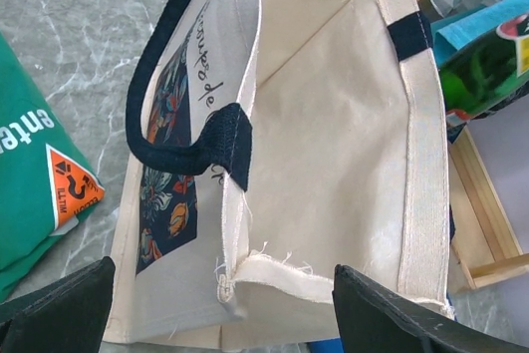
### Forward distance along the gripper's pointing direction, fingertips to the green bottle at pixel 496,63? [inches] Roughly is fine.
Approximately 13 inches

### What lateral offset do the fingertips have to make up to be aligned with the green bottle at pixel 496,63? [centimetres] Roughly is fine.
28 centimetres to the right

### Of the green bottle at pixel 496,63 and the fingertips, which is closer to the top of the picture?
The green bottle at pixel 496,63

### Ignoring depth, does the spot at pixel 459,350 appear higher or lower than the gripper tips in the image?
Lower

